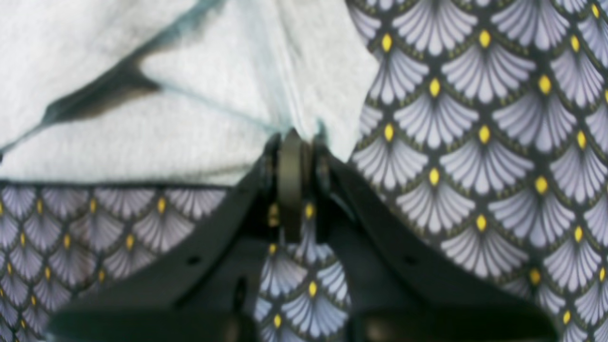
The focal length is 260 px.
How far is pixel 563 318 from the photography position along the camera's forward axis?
0.377ft

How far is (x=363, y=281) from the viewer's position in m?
0.073

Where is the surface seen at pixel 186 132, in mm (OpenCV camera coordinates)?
(-54, -18, 119)

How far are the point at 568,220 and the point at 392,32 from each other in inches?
4.44

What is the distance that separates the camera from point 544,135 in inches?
4.34

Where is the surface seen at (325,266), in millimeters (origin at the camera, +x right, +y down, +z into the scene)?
(10, 46, 127)

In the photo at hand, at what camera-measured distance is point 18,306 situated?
5.96 inches

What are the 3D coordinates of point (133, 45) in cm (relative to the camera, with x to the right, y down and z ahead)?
(-7.8, -5.7, 11.8)

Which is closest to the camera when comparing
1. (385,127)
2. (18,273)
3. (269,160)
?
(269,160)

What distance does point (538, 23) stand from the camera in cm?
10.6

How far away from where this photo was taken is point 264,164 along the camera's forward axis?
9.5 cm

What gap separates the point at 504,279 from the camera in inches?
4.60

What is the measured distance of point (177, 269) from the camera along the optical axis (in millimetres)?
55

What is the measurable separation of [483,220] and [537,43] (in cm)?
7.8

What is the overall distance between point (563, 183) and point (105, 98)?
0.689 feet

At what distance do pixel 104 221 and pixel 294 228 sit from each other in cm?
11.4

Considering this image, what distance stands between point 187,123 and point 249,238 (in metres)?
0.072

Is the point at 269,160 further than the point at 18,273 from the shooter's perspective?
No

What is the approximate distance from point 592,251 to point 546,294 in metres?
0.027

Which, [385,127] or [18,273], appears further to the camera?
[18,273]

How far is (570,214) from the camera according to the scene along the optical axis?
0.368 feet

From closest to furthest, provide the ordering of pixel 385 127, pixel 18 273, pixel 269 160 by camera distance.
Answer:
pixel 269 160
pixel 385 127
pixel 18 273

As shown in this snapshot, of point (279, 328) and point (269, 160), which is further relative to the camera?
point (279, 328)
